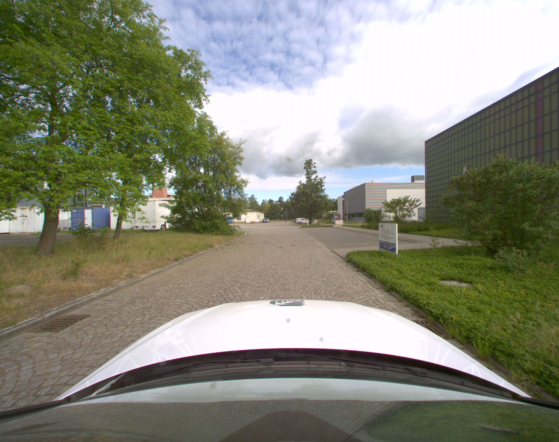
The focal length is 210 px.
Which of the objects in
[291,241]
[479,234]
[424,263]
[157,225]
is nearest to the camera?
[424,263]

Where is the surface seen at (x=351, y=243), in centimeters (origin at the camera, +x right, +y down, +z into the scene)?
(426, 131, 1251)

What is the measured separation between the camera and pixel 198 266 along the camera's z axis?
7.28m

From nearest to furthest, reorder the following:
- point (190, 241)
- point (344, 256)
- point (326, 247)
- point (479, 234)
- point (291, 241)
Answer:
point (479, 234) < point (344, 256) < point (326, 247) < point (190, 241) < point (291, 241)

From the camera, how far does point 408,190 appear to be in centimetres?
4472

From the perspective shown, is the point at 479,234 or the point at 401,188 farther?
the point at 401,188

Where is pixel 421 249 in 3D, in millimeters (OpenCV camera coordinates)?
(5248, 1054, 7704)

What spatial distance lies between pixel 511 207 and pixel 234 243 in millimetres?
12749

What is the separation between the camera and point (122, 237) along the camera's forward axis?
1030cm

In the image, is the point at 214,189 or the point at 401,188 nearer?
the point at 214,189

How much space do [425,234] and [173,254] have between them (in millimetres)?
15690

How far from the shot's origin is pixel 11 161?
5.12 m

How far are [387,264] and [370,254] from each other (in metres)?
1.72

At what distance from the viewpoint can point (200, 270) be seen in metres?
6.71

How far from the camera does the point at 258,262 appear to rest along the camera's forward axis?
7.46 m

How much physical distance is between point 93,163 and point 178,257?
3790mm

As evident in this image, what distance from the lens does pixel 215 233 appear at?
51.8 feet

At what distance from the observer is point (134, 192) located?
710 cm

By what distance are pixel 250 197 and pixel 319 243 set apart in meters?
6.81

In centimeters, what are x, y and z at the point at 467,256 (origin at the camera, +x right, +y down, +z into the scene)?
(559, 103, 618)

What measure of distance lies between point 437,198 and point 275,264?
256 inches

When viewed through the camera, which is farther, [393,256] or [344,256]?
[344,256]

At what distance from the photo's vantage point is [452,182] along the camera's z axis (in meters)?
7.52
